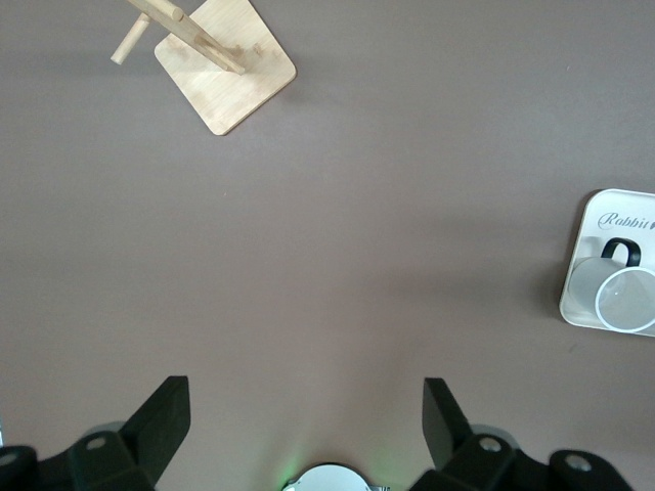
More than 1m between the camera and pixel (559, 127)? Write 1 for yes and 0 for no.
0
